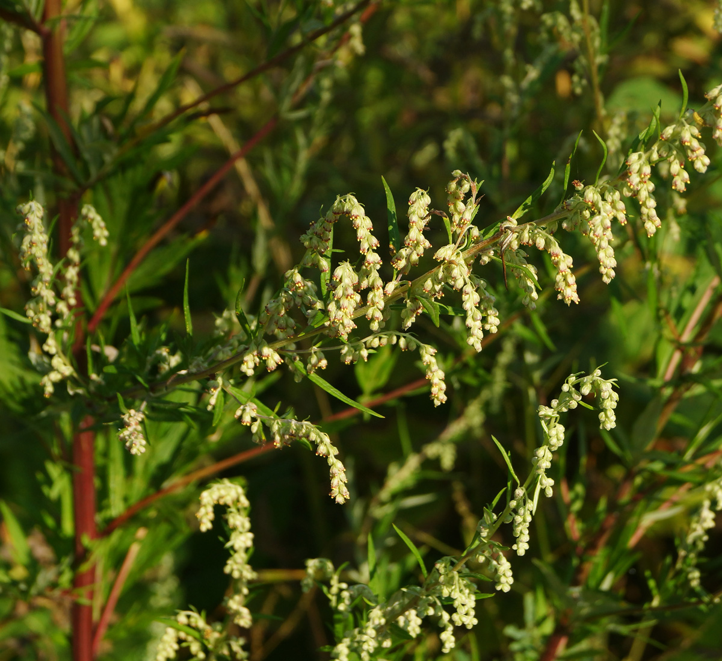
> From end to end, how long is the green leaf at (x=333, y=390)?
[A] 4.5 centimeters [B] 2.7 centimeters
B
> Looking at the picture, what's the actual width of the drooping flower cluster at (x=47, y=283)?
1.3 centimeters
> Could you work out the distance between the green leaf at (x=333, y=390) and the dense flower raceme at (x=481, y=552)?
[A] 1.8 centimeters [B] 11.8 centimeters [C] 3.4 centimeters [D] 6.3 centimeters
D
> what depth is the green leaf at (x=333, y=390) at
[A] 7.6 centimeters [B] 27.2 centimeters [C] 14.4 centimeters [D] 4.1 centimeters
B
